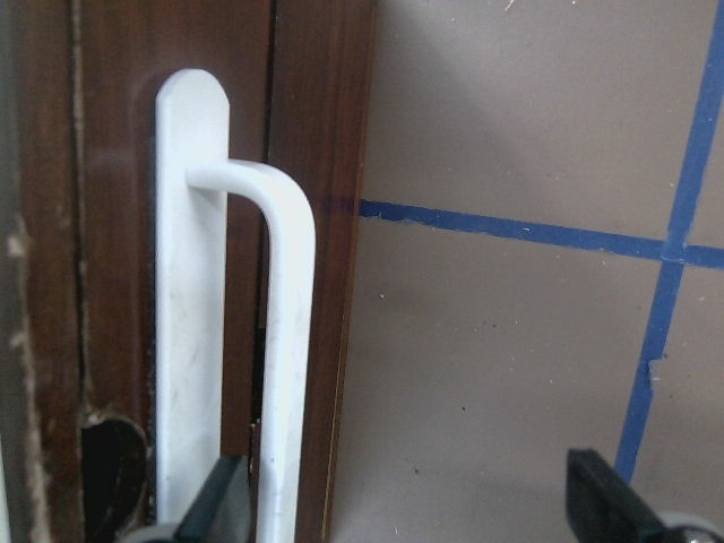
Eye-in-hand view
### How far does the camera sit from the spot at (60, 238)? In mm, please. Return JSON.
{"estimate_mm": 102}

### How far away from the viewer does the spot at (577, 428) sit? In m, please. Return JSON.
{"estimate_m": 0.280}

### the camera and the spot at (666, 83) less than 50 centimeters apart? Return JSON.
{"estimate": true}

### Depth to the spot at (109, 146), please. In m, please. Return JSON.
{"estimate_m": 0.110}

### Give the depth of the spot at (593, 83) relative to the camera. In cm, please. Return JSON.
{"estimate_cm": 24.7}

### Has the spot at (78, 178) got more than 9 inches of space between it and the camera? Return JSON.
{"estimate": false}

